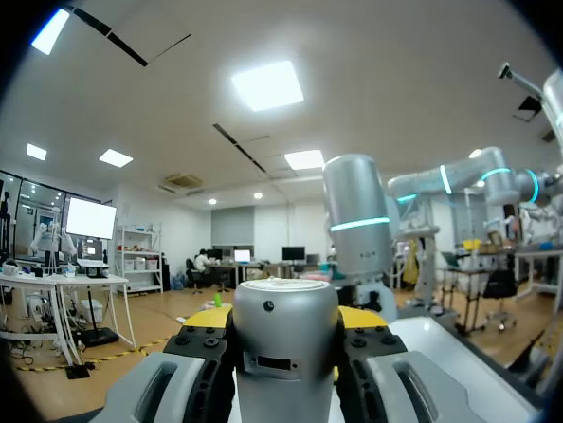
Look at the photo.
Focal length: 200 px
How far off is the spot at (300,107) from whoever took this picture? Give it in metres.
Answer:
Depth: 2.163 metres.
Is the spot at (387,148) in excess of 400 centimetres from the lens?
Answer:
No
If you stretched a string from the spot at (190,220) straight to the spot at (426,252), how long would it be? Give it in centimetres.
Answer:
They're about 569.3 centimetres apart.
